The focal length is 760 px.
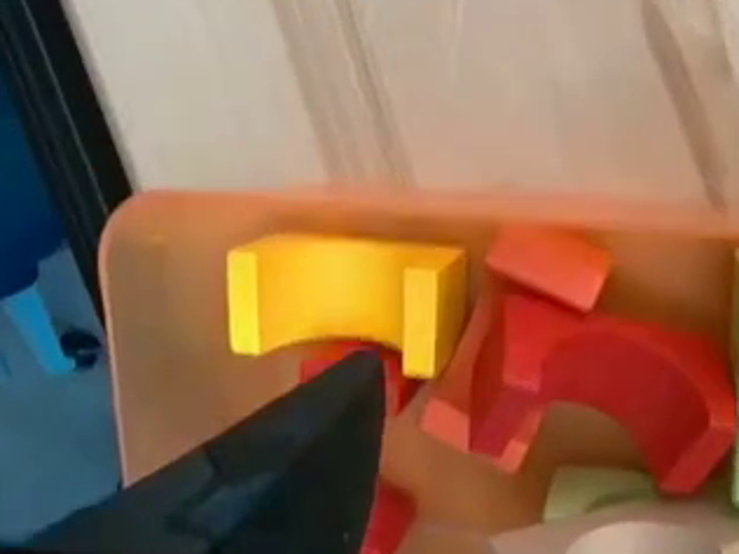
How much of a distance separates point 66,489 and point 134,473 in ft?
4.392

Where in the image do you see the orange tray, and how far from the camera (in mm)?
(146, 269), 195 mm

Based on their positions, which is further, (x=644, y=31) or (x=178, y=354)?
(x=178, y=354)

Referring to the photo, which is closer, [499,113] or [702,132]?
[702,132]

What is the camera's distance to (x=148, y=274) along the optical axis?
7.72 inches

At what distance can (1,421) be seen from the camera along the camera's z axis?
1.442 meters

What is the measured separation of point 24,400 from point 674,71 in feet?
4.606

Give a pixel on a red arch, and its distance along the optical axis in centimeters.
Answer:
(616, 386), 18.7 centimeters

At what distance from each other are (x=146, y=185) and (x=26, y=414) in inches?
50.38

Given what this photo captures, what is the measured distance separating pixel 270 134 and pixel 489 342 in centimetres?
9.7

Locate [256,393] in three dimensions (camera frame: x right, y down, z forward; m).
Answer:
(-0.032, 0.035, 0.239)

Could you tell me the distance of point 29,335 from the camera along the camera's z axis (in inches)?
50.97

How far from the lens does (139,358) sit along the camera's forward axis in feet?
0.659

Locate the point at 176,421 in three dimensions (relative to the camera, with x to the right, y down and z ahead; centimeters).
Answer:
(-5.0, 3.8, 21.5)

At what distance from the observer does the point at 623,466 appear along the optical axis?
21.4 cm

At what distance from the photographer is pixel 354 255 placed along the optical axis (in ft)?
0.675

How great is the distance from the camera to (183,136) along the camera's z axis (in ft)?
0.827

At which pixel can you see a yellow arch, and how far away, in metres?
(347, 295), 0.208 metres

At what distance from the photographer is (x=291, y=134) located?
0.237 m

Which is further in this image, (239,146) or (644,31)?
(239,146)
